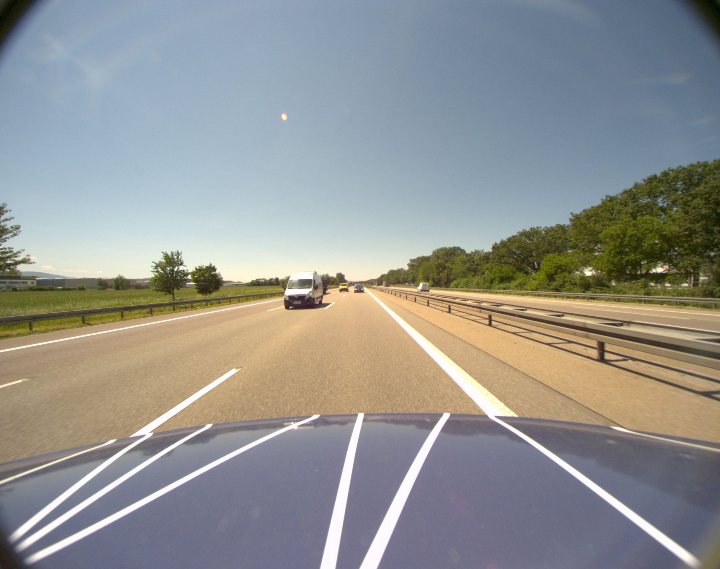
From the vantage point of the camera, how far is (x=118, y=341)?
863 cm

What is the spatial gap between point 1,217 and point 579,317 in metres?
29.5

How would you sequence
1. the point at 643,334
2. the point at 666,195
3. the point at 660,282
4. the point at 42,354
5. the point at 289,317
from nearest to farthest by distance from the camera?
1. the point at 42,354
2. the point at 643,334
3. the point at 289,317
4. the point at 660,282
5. the point at 666,195

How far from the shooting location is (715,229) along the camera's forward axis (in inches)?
686

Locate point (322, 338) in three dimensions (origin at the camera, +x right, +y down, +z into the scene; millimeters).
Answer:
(-1221, 1600, 7908)

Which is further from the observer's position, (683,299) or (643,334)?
(683,299)

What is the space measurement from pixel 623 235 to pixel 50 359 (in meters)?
43.6

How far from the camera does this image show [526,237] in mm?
60459

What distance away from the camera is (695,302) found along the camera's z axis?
16.8 m

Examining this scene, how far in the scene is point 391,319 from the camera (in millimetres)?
11590

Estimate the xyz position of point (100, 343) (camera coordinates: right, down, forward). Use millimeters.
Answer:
(-8683, 1866, 8405)

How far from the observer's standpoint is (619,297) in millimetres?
21844

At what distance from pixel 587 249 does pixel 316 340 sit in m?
50.4

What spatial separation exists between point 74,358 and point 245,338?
4.04 meters

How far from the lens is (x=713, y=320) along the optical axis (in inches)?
466

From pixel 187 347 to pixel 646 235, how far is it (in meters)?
40.7

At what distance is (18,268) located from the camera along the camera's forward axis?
14.3 m

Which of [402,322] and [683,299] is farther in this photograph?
[683,299]

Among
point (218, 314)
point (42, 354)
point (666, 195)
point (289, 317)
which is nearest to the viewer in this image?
point (42, 354)

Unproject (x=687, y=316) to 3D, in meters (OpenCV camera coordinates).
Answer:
(17.14, 1.55, 13.28)

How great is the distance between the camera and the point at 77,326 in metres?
12.5

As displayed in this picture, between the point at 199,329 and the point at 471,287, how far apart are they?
5714 cm

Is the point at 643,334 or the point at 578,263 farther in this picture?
the point at 578,263
